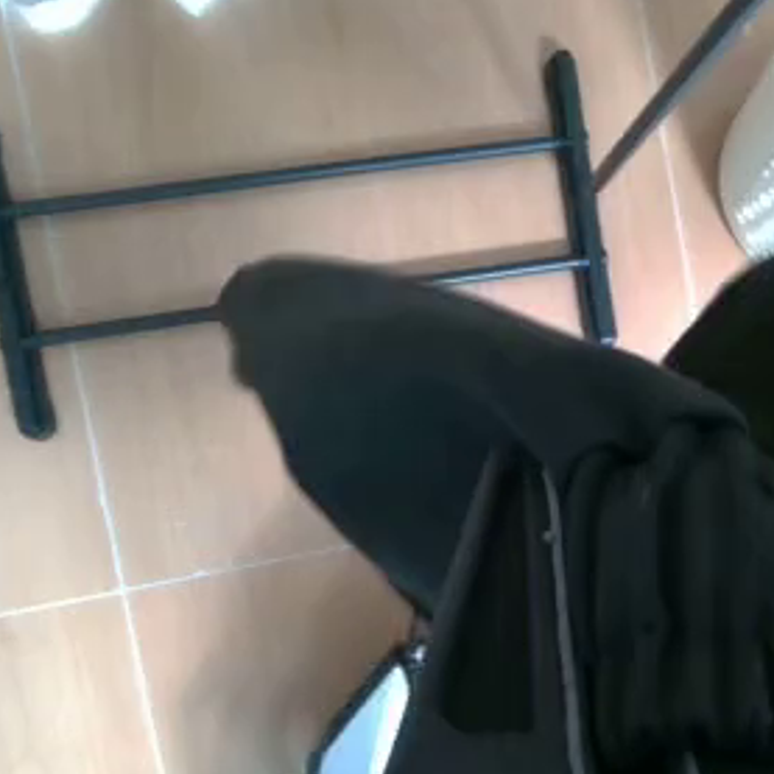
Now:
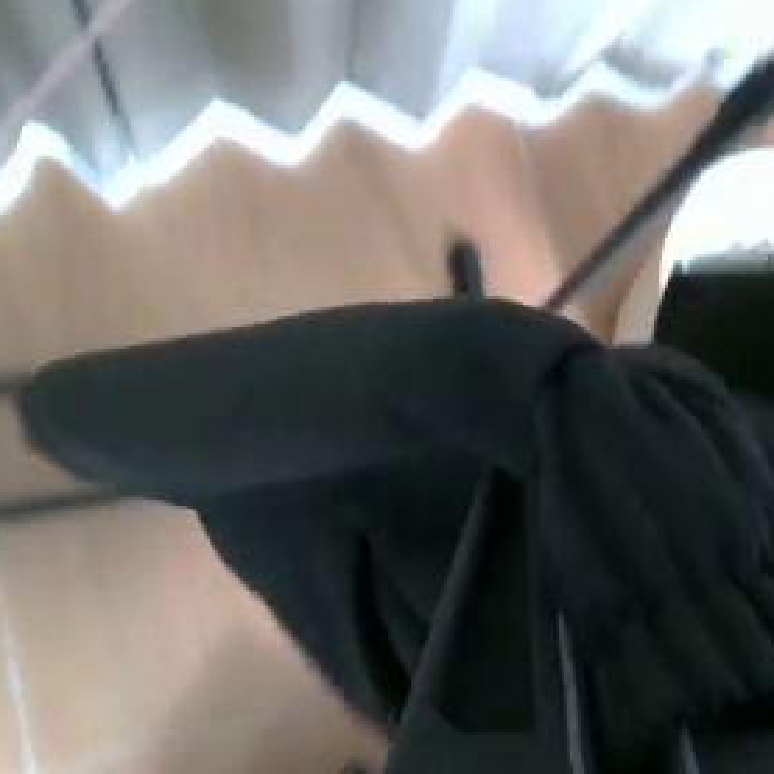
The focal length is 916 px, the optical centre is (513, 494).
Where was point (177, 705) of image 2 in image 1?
[259, 531]
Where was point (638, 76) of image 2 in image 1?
out of view
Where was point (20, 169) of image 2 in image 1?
out of view
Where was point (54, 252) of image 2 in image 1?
[132, 61]
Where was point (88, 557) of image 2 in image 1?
[171, 380]
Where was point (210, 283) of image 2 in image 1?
[292, 96]
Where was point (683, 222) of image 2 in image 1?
out of view
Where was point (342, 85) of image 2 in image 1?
out of view
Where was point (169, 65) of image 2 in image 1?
out of view
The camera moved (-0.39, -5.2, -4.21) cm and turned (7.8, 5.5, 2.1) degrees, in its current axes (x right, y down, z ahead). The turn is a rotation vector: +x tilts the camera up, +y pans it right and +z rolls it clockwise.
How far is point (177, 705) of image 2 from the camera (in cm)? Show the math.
In image 1: (259, 531)
Lens distortion: small
With the camera's turn undone = (259, 531) rotated by (-7.8, -5.5, -2.1) degrees = (160, 672)
Shift in y = 672 - 705 = -33 px
Pixels from centre = 672 - 494 = 178 px
Depth = (focal length × move down - pixels from centre × move ahead) / shift = (916 × (-5.2) - 178 × (-4.21)) / (-33) = (-4763.2 - (-749.38)) / (-33) = -4013.82 / (-33) = 121.6 cm
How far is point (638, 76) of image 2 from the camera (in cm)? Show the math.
In image 1: out of view, so can't triangulate
Depth ≈ 141.7 cm
